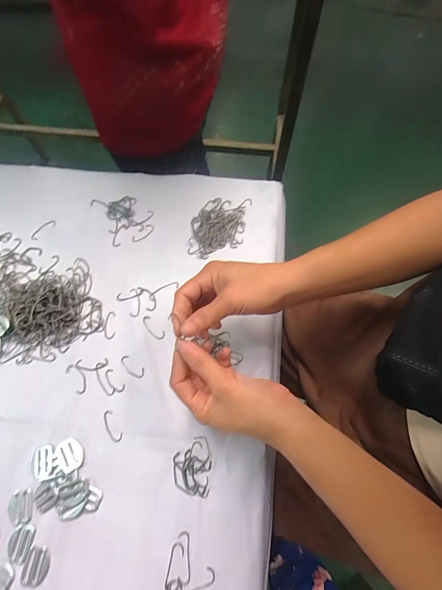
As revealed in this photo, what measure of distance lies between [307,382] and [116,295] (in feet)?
1.019

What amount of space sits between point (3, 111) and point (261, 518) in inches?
65.19

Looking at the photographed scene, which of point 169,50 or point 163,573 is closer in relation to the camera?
point 163,573

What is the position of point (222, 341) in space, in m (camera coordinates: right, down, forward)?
(0.002, 0.060, 0.367)

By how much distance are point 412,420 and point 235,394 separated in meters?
0.197

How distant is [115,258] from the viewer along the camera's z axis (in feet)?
1.369

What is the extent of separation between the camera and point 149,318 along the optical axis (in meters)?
0.382

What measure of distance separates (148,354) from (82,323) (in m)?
0.100

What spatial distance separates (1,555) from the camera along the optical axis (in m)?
0.280

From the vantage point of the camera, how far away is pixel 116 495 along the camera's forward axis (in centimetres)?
30.0

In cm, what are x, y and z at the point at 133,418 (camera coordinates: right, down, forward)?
(-10.3, 14.5, 33.3)

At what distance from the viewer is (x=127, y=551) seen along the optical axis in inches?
10.97

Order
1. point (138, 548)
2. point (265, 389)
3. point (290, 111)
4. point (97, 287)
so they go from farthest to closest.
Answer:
point (290, 111) → point (97, 287) → point (138, 548) → point (265, 389)

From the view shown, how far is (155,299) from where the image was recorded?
15.50 inches

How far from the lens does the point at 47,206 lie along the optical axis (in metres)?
0.451

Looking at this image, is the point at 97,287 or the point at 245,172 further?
the point at 245,172

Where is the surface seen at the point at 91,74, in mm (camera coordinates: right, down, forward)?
(-177, -297, 418)

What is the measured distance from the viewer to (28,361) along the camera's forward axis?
36.1 cm

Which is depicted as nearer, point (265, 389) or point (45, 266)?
point (265, 389)

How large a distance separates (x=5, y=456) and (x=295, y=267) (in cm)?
38.2

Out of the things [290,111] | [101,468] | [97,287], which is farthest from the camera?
[290,111]

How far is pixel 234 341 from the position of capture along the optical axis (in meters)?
0.367

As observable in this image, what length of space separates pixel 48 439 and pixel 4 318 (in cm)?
16.8
